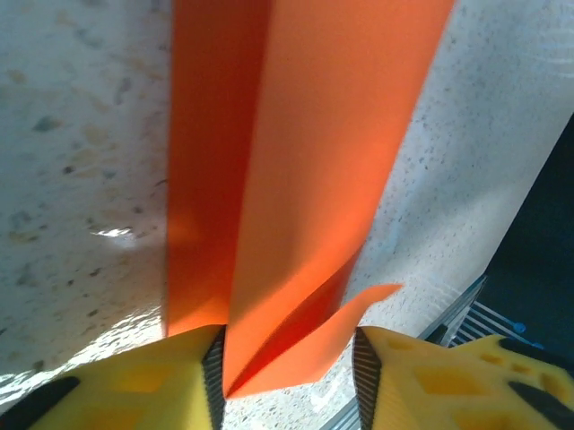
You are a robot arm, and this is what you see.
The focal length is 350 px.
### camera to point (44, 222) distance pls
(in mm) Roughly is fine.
63 mm.

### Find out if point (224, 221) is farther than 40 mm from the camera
Yes.

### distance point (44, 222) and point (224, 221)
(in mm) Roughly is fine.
41 mm.

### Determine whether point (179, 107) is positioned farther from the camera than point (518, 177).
No.

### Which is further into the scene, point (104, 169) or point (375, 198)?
Point (375, 198).

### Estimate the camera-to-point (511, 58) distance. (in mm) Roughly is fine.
203 mm.

